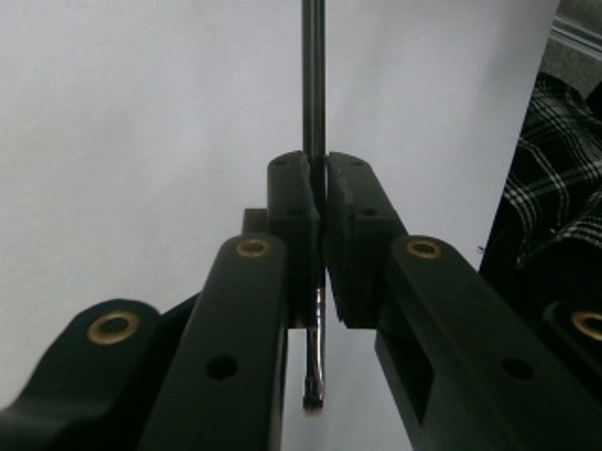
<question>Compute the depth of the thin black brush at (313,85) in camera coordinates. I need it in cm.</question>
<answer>It's about 11.1 centimetres away.</answer>
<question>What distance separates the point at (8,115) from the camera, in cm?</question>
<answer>Roughly 17.4 centimetres from the viewpoint.</answer>
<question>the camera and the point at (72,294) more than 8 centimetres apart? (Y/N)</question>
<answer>Y</answer>
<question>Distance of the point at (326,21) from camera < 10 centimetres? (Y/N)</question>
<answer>N</answer>
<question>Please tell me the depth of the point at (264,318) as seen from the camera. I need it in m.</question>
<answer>That's 0.063 metres.</answer>
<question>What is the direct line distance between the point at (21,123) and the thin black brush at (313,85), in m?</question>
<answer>That's roughly 0.140 metres.</answer>
